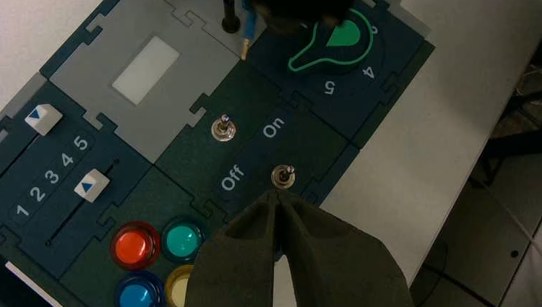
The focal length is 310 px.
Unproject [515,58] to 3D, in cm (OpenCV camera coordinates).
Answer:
(25.2, -9.8, 32.9)

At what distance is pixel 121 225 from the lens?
21.5 cm

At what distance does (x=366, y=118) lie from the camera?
0.230 m

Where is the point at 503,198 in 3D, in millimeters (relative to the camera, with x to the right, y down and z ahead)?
(344, 66, 477)

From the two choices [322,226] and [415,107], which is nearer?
[322,226]

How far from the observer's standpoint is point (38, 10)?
1.034ft

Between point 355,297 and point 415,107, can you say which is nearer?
point 355,297

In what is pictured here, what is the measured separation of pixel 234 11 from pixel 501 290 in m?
0.426

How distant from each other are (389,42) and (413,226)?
175 mm

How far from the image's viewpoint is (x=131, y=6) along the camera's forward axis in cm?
23.0

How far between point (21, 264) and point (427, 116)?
0.365 m

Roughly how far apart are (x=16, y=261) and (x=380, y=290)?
0.247 m

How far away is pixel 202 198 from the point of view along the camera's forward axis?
21.9cm

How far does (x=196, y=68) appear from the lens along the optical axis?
227mm

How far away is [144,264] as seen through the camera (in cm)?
20.8

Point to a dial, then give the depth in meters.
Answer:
[342, 37], 0.214 meters

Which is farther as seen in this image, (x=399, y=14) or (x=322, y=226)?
(x=399, y=14)

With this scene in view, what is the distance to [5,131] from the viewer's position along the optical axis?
216mm
